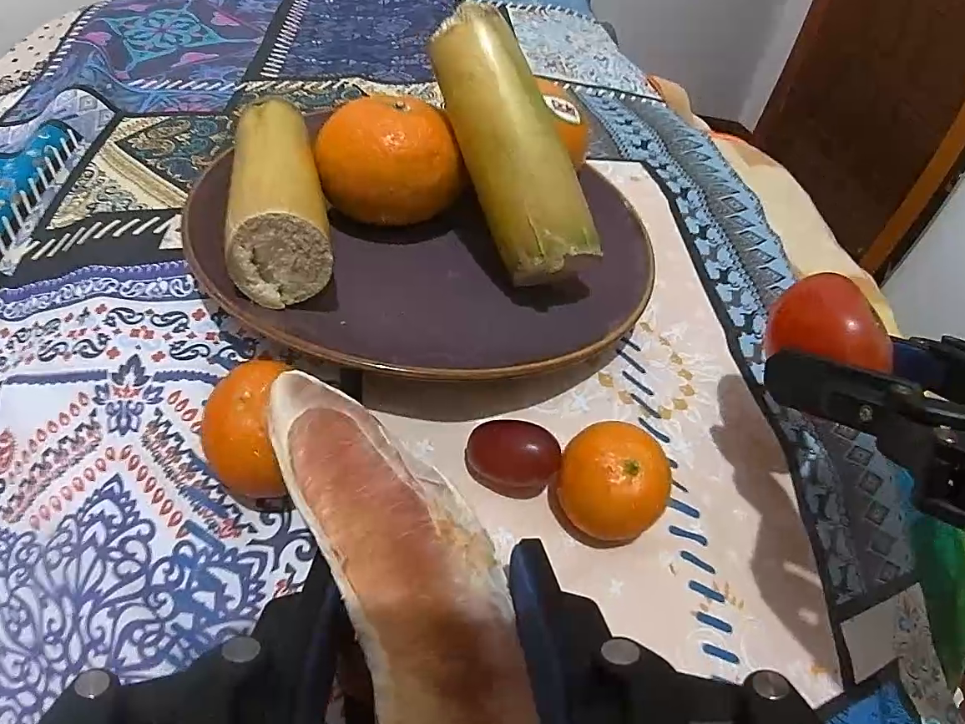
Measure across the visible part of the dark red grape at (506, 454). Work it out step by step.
Physical size ≈ 2.7 cm
Opposite edges: (467, 441), (555, 472)
Size in the image = sqrt((555 - 467)^2 + (472 - 441)^2) = 93 px
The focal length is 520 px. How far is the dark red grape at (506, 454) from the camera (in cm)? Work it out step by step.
Depth = focal length * physical size / size in the image = 520 * 2.7 / 93 = 15.1 cm
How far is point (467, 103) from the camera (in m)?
0.157
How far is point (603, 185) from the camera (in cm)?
22.3
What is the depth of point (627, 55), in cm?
128.7
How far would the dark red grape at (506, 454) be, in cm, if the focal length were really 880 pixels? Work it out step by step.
Depth = focal length * physical size / size in the image = 880 * 2.7 / 93 = 25.5 cm
